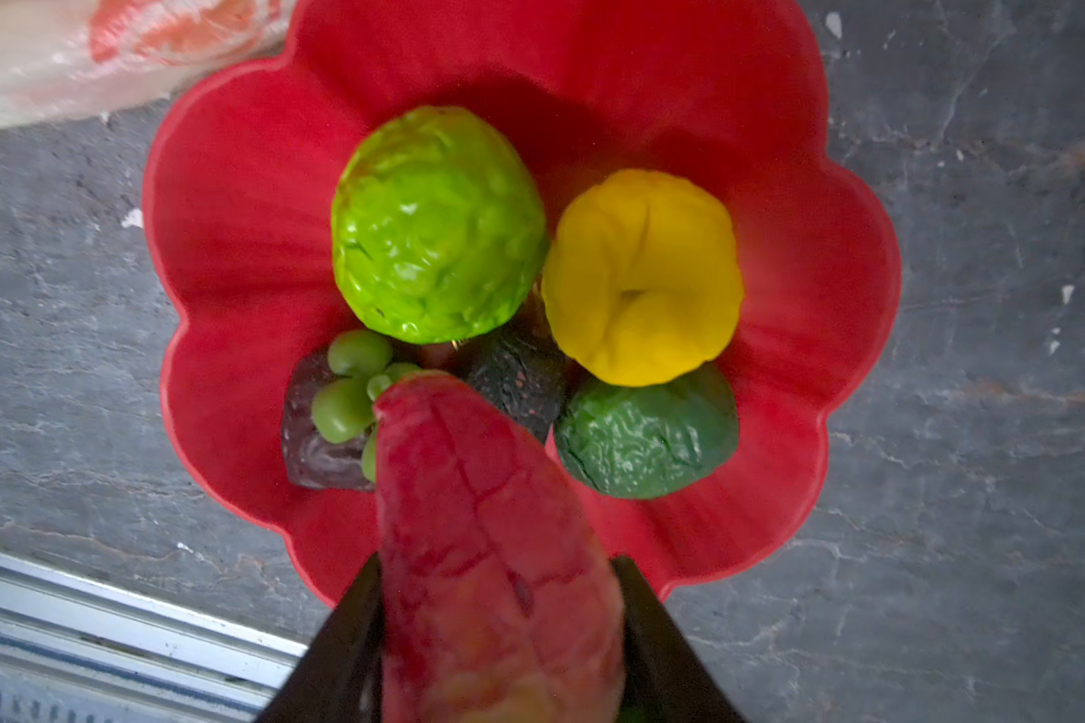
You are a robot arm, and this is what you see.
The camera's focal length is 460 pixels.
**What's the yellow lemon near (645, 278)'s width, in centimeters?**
5.8

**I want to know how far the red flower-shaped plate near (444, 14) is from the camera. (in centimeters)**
14.3

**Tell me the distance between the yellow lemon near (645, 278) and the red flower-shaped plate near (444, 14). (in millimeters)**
98

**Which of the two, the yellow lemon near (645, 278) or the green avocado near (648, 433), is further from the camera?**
green avocado

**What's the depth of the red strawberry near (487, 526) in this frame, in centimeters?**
7.3

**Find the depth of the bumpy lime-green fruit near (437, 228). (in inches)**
4.9

